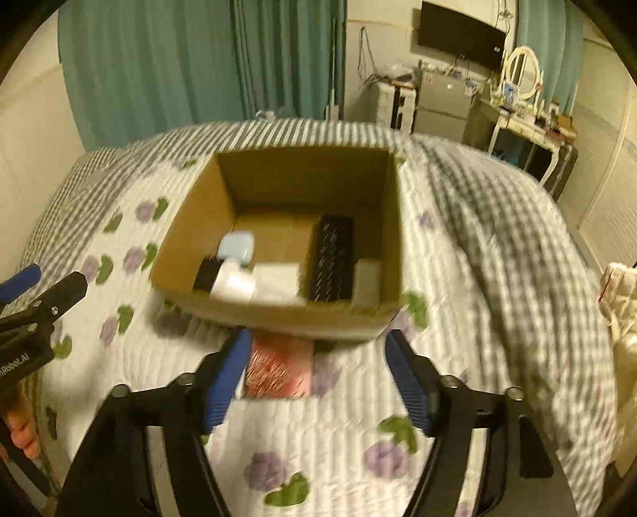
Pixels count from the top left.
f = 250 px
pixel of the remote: (333, 259)
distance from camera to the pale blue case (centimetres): 28.5
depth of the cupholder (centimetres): cupholder not found
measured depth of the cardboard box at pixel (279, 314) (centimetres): 17.4
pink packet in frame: yes
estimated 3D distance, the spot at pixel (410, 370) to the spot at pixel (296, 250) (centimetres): 23.8
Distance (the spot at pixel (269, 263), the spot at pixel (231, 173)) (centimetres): 12.6
